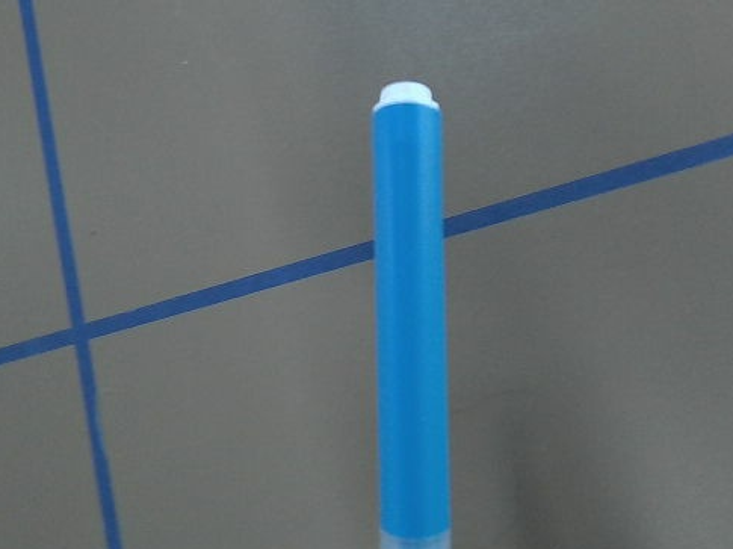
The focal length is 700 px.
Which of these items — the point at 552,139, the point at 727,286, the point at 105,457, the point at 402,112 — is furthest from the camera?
the point at 105,457

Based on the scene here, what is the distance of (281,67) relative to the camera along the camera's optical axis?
1.308 ft

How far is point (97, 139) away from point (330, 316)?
0.185 metres

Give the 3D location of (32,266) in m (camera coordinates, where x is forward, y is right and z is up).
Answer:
(0.432, -0.208, 0.005)

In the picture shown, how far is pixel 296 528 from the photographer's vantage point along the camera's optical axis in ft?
1.252

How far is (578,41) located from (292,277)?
196 mm

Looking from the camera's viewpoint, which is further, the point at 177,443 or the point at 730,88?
the point at 177,443

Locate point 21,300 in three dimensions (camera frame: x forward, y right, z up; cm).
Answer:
(43.2, -21.5, -1.6)

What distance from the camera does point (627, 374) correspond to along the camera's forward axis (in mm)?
346

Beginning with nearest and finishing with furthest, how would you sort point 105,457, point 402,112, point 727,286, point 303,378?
1. point 402,112
2. point 727,286
3. point 303,378
4. point 105,457

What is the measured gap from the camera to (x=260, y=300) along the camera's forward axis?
0.394m

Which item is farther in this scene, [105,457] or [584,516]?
[105,457]

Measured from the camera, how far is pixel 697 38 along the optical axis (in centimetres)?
34.6

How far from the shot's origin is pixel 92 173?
1.395ft

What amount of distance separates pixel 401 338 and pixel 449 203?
0.235 m

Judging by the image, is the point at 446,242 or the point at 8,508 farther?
the point at 8,508

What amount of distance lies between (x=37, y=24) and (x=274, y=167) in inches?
7.58

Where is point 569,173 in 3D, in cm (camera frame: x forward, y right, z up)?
(35.7, 10.4, 5.2)

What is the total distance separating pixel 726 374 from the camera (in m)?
0.335

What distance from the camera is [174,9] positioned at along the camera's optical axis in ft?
1.370

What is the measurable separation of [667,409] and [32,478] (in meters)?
0.363

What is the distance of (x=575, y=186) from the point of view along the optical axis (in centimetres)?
35.6

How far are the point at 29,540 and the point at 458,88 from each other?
0.367 m
